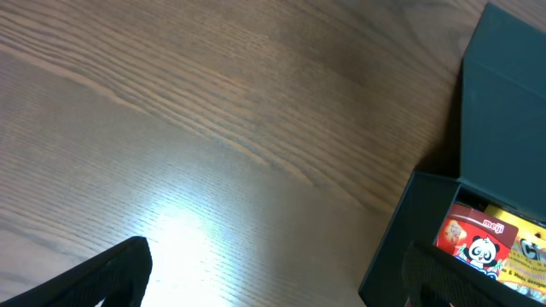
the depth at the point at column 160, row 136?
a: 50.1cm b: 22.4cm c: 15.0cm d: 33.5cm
d: 33.5cm
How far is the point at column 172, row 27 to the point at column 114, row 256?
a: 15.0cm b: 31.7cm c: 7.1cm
b: 31.7cm
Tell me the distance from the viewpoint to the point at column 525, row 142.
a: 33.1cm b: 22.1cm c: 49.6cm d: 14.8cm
a: 33.1cm
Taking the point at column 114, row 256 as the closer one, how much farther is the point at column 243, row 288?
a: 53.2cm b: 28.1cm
b: 28.1cm
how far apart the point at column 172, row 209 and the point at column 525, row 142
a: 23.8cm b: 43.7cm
b: 43.7cm
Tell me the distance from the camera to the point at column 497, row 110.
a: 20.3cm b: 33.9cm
b: 33.9cm
